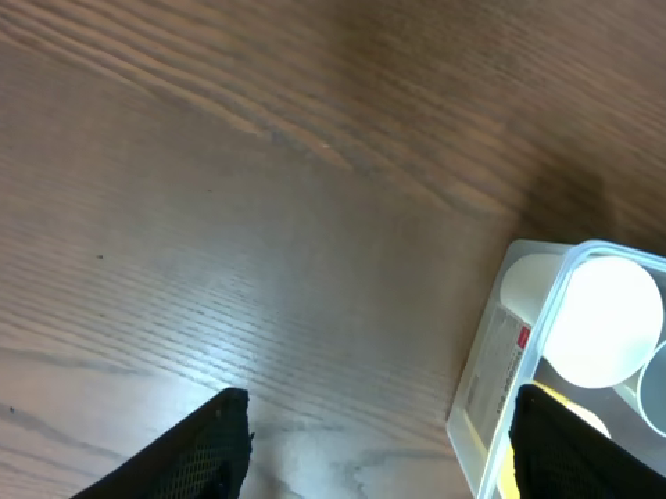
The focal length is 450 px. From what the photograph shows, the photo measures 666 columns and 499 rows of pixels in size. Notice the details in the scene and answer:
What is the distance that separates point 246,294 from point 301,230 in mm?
59

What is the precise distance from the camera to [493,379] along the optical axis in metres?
0.30

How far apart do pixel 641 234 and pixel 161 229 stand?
14.10 inches

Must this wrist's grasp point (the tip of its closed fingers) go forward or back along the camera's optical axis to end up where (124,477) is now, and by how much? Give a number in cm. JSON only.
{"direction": "back", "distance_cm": 3.3}

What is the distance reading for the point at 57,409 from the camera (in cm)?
32.6

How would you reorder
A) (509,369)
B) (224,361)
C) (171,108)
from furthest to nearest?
(224,361), (171,108), (509,369)

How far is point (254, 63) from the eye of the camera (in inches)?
11.78

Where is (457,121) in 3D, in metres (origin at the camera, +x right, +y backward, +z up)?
(0.088, -0.313, 0.091)

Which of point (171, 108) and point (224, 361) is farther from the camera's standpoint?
point (224, 361)

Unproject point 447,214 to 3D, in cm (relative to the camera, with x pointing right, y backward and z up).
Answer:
(8.4, -32.2, 2.6)

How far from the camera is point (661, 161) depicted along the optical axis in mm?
326

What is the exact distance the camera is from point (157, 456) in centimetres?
6.7

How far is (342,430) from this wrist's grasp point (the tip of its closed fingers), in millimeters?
268

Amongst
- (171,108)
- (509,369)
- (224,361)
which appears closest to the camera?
(509,369)

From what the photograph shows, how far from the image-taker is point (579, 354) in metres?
0.25

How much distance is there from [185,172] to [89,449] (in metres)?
0.21

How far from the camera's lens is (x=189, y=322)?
32.2 cm

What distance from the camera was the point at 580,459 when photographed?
62 mm

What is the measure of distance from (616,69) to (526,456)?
1.101 feet

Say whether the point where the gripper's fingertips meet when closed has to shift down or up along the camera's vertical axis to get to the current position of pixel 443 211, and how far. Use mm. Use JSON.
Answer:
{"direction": "up", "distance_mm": 62}

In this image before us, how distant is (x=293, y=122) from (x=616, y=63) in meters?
0.24

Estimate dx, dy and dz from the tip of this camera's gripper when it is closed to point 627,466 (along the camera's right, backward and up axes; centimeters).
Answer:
(3.3, 3.7, 0.4)

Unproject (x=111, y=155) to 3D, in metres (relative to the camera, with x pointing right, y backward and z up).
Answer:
(-0.142, -0.303, 0.061)

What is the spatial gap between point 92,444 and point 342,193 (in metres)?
0.25

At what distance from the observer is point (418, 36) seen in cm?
30.3

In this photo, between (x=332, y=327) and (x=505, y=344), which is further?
(x=332, y=327)

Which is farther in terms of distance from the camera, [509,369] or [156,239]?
[156,239]
